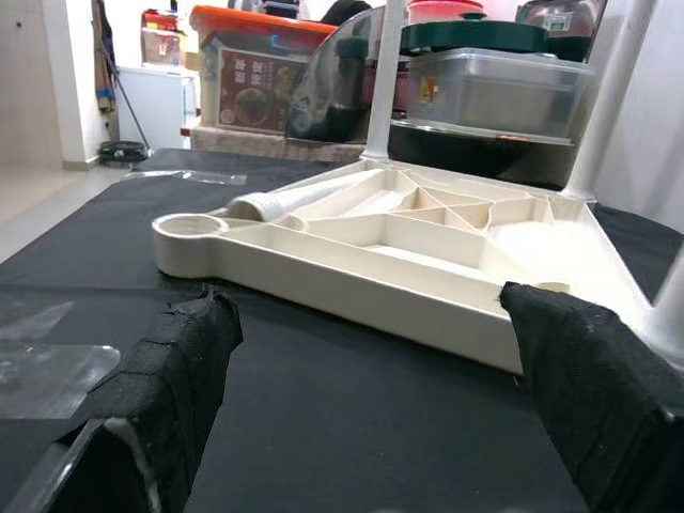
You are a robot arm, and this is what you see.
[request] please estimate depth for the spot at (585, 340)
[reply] That's 0.075 metres.
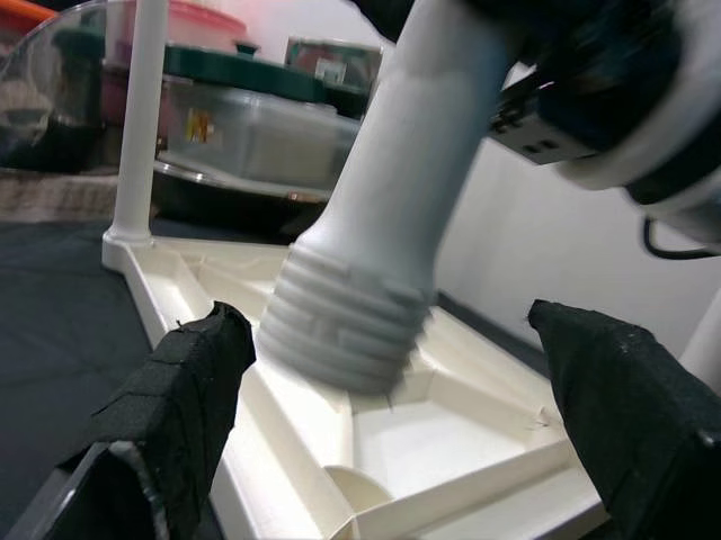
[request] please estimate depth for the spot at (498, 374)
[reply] That's 0.488 metres.
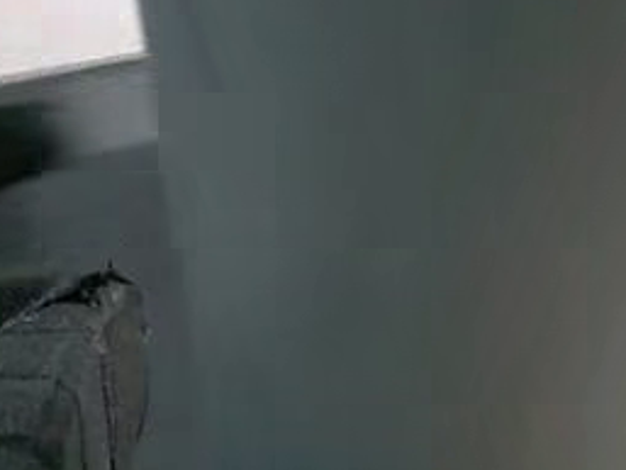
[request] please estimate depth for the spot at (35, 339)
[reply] That's 0.083 metres.
